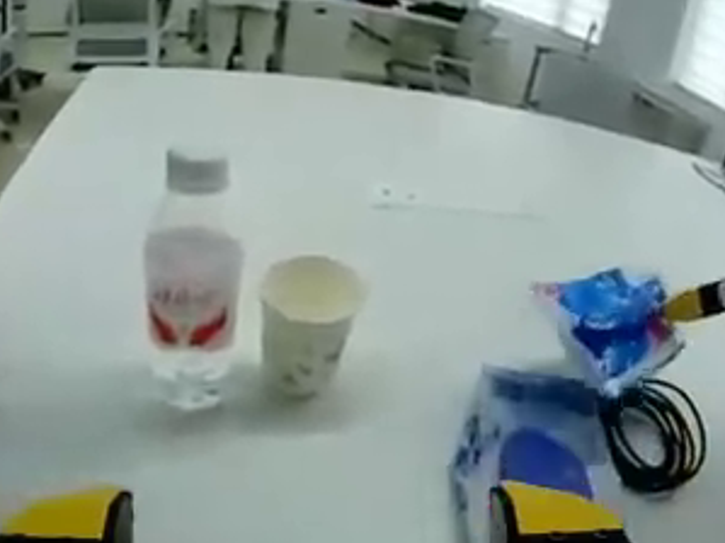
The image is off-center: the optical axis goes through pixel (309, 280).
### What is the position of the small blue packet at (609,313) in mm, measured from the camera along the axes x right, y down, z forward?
(240, 36, 361)

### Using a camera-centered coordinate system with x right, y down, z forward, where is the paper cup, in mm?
(1, 16, 329)

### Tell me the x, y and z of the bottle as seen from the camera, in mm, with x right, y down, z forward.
(-62, -4, 266)

